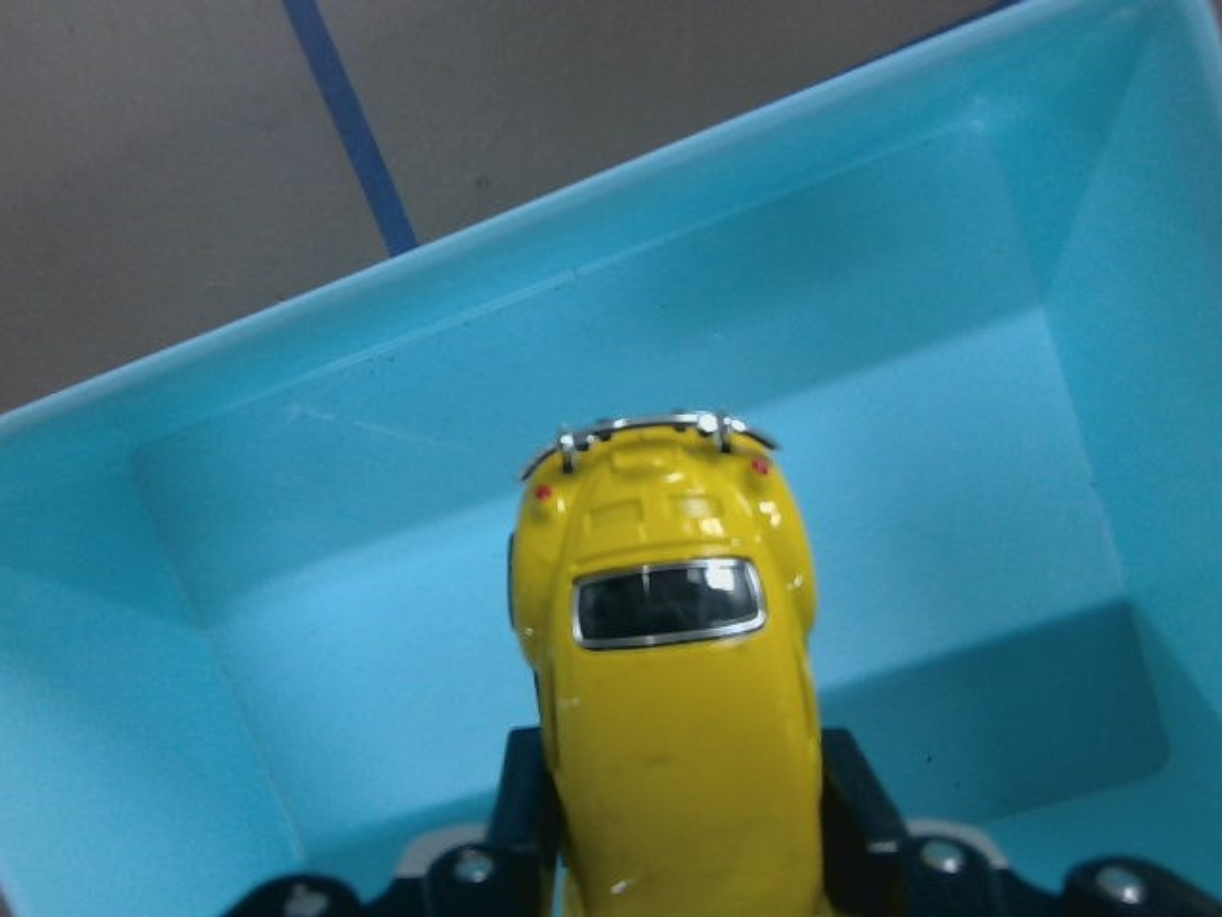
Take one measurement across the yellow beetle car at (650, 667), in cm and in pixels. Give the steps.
True span ≈ 3.9 cm
Edges: (536, 672), (807, 662)
Span in the image = sqrt((807 - 536)^2 + (672 - 662)^2) = 271 px
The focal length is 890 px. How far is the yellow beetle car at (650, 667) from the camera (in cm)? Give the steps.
Depth = focal length * true span / span in the image = 890 * 3.9 / 271 = 12.8 cm
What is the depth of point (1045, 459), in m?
0.274
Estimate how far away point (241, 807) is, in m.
0.304
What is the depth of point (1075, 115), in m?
0.225
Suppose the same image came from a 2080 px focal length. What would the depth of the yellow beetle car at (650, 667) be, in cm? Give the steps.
Depth = focal length * true span / span in the image = 2080 * 3.9 / 271 = 29.9 cm
